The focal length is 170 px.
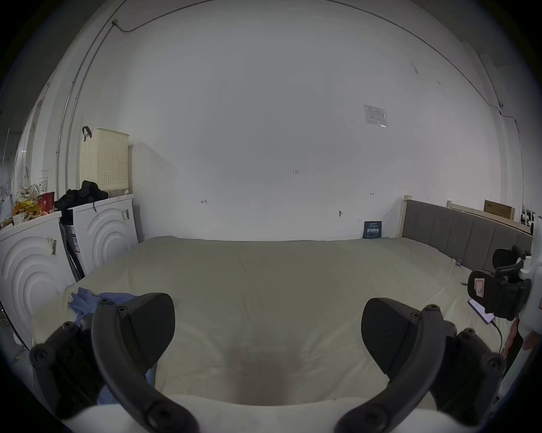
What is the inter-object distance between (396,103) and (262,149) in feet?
4.17

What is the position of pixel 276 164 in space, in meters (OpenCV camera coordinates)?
(0.035, -0.347, 1.090)

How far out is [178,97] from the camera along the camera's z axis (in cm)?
96.6

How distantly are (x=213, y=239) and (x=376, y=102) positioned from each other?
170.4cm

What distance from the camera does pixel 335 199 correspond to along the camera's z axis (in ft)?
3.73

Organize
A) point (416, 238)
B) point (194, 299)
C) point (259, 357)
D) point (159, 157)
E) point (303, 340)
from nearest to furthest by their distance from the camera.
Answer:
point (259, 357)
point (303, 340)
point (194, 299)
point (416, 238)
point (159, 157)

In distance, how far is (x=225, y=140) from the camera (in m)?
1.05

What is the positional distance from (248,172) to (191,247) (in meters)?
0.61

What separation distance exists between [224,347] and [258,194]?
93.5 cm

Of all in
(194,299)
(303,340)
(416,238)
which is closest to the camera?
(303,340)

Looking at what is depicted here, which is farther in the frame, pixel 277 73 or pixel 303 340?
pixel 277 73

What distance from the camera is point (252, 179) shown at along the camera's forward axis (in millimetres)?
1107

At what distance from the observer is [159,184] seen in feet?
3.61

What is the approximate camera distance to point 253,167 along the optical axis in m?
1.09

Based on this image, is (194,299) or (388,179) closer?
(194,299)

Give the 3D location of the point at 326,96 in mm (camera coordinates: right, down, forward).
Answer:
(407, -886, 986)

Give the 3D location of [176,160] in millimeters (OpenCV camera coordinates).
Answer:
(-693, -417, 1070)

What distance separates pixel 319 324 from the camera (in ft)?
1.31

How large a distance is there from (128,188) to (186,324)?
1315 millimetres

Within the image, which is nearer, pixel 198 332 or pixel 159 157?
pixel 198 332

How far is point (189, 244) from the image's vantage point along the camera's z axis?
100.9 cm

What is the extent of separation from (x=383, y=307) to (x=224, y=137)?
3.971 feet

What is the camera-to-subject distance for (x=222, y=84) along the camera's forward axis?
958 millimetres
